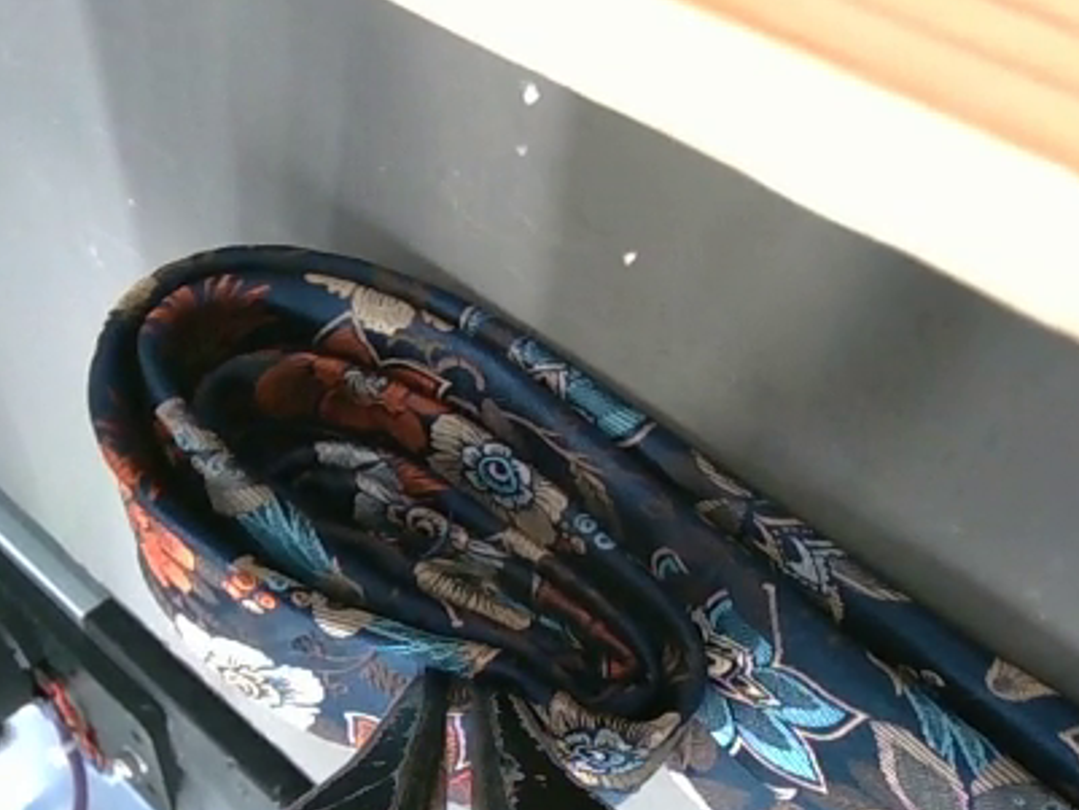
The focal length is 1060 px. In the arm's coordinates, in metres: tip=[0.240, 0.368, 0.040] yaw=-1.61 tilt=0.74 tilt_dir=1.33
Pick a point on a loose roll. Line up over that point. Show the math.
Loose roll: at (404, 507)
Going straight down, the gripper lands at: (581, 591)
Gap right in the picture: about -0.016 m
Gap up in the picture: about 0.020 m
Picture right, in the arm's axes = (cos(yaw), sin(yaw)) = (cos(-1.61), sin(-1.61)) = (-0.039, -0.999)
Picture up, in the arm's axes = (-sin(yaw), cos(yaw)) = (0.999, -0.039)
Move = gap right * picture right + gap up * picture up = -0.016 * (-0.039, -0.999) + 0.020 * (0.999, -0.039) = (0.021, 0.015) m
Goal = tip + move = (0.240, 0.368) + (0.021, 0.015) = (0.261, 0.383) m
Length of the move = sqrt(0.021^2 + 0.015^2) = 0.026 m
Lined up to begin with (within 0.02 m)? 0.026 >= 0.02, so no
